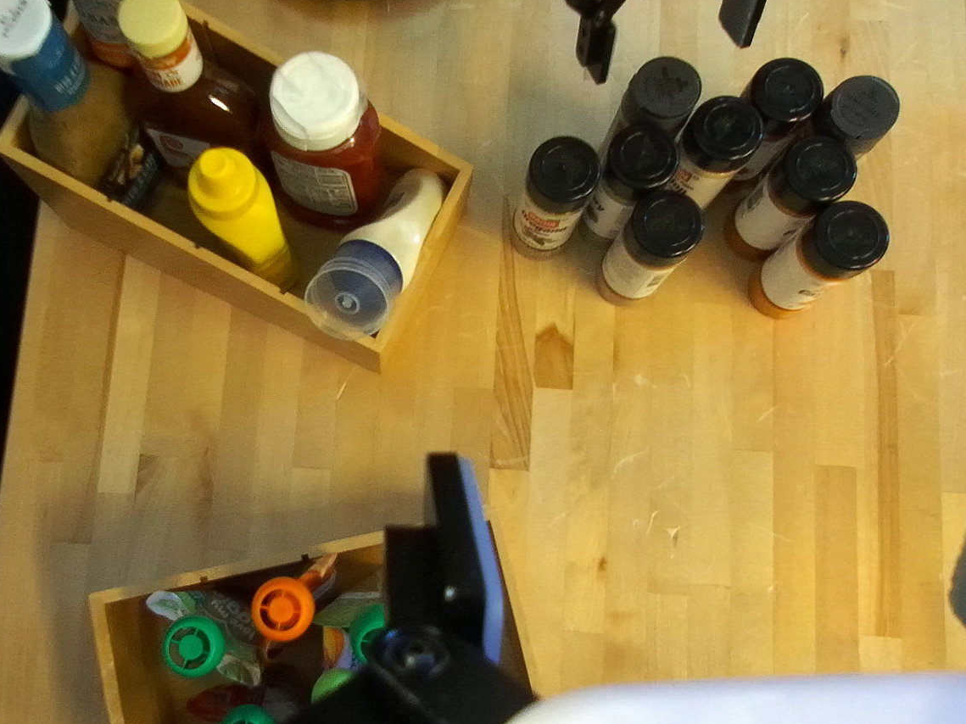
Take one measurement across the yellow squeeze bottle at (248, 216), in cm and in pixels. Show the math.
Actual size ≈ 4.0 cm
Opposite edges: (222, 239), (272, 196)
Apparent size = √((272 − 222)² + (239 − 196)²) = 66 px
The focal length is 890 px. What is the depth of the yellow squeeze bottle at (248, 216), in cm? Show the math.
Distance = focal length × actual size ÷ apparent size = 890 × 4.0 ÷ 66 = 53.9 cm
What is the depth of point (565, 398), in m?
0.639
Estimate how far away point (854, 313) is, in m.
0.638
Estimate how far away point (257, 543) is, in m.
0.635
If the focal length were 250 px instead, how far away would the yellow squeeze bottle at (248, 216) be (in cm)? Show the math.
Distance = focal length × actual size ÷ apparent size = 250 × 4.0 ÷ 66 = 15.2 cm
